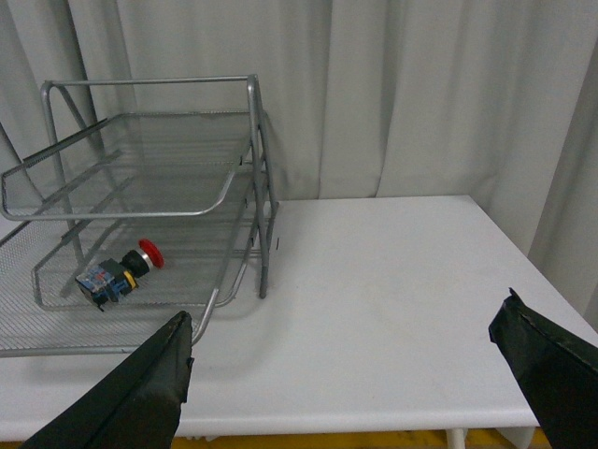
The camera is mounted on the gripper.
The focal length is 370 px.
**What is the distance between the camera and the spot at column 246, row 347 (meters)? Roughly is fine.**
0.43 meters

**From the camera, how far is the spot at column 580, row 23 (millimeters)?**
512 millimeters

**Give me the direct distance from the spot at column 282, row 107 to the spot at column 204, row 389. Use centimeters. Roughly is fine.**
46 centimeters

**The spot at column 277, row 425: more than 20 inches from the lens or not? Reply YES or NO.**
NO

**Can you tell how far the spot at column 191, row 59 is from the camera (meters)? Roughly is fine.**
0.60 meters

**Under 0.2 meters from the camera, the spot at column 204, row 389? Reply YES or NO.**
NO

